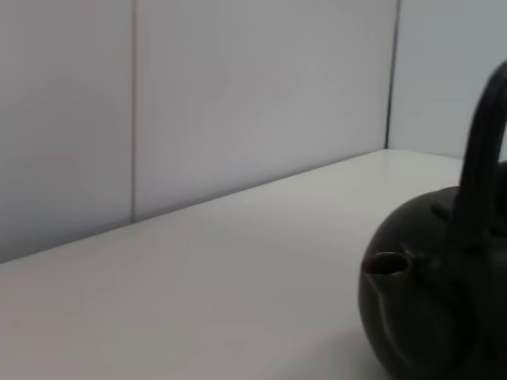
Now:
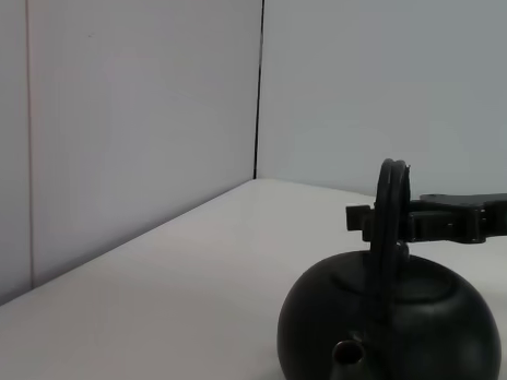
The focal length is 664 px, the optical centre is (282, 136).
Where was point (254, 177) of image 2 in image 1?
[385, 147]
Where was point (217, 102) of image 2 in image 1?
[345, 58]
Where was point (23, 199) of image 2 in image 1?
[125, 129]
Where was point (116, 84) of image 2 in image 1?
[230, 22]
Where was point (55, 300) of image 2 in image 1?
[149, 235]
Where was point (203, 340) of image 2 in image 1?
[294, 285]
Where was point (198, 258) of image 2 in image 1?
[307, 212]
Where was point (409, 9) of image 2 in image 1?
out of view
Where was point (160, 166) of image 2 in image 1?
[276, 119]
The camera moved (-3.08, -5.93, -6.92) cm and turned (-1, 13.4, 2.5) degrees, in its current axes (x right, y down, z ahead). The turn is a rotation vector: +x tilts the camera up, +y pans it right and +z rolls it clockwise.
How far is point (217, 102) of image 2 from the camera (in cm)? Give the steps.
Same point in image 1: (345, 58)
Lens distortion: small
Corrected for the turn = (345, 58) rotated by (1, -13.4, -2.5) degrees = (185, 46)
Parallax in y = 46 - 102 = -56 px
Pixels from centre = 46 - 136 = -90 px
Depth = (focal length * move down - pixels from centre * move ahead) / parallax = (664 * (-5.93) - (-90) * (-6.92)) / (-56) = (-3937.52 - 622.8) / (-56) = -4560.32 / (-56) = 81.4 cm
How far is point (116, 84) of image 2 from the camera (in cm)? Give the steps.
Same point in image 1: (230, 22)
Lens distortion: small
Corrected for the turn = (230, 22) rotated by (1, -13.4, -2.5) degrees = (62, 10)
Parallax in y = 10 - 84 = -74 px
Pixels from centre = 10 - 136 = -126 px
Depth = (focal length * move down - pixels from centre * move ahead) / parallax = (664 * (-5.93) - (-126) * (-6.92)) / (-74) = (-3937.52 - 871.92) / (-74) = -4809.44 / (-74) = 65.0 cm
